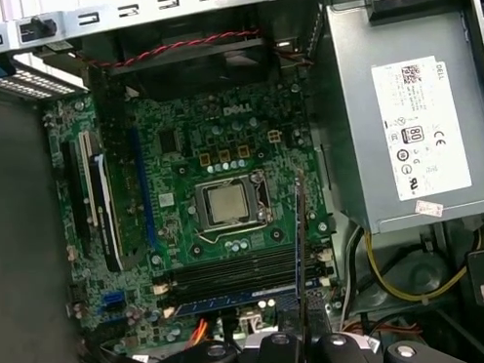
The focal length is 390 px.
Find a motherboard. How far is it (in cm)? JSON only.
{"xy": [177, 189], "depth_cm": 35.9}
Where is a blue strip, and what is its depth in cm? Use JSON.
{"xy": [140, 165], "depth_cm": 35.0}
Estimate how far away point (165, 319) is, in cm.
35.1
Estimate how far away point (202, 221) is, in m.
0.352
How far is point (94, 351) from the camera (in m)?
0.308
